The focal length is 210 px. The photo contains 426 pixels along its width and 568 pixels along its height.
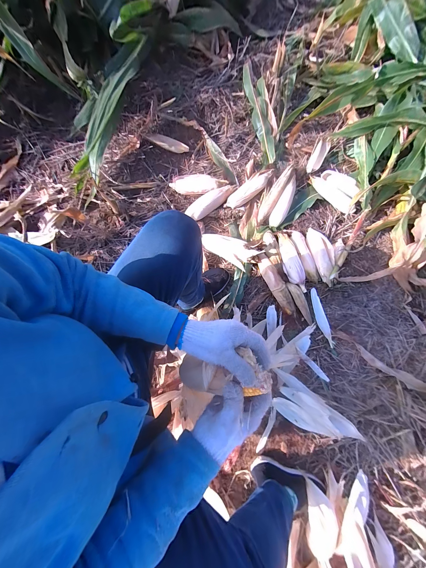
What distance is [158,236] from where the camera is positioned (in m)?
0.396

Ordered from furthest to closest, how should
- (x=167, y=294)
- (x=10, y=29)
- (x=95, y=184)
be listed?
1. (x=10, y=29)
2. (x=95, y=184)
3. (x=167, y=294)

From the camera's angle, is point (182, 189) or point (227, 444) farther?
point (182, 189)

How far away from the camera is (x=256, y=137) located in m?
1.045

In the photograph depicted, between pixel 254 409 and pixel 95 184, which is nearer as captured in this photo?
pixel 254 409

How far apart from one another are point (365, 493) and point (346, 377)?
327mm

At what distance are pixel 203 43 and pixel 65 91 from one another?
0.792 m

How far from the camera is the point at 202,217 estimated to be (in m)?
0.927

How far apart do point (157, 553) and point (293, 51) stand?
1979 mm

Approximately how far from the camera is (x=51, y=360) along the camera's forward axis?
20.1cm

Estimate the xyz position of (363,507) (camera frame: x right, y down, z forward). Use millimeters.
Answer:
(451, 668, 626)

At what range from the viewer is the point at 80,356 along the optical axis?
234mm

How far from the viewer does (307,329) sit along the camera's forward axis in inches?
30.77

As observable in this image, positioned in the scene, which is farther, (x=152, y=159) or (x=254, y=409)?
(x=152, y=159)

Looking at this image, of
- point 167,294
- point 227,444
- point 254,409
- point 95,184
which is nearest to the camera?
point 227,444

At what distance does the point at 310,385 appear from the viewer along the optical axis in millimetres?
739

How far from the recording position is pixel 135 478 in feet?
1.010

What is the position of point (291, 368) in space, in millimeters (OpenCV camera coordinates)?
(278, 298, 740)

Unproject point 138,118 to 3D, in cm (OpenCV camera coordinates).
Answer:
(-39.9, -88.4, 111.6)

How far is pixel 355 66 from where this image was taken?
1.123m

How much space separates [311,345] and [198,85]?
4.893 feet

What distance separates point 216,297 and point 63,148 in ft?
3.684

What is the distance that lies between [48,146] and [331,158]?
4.785 feet
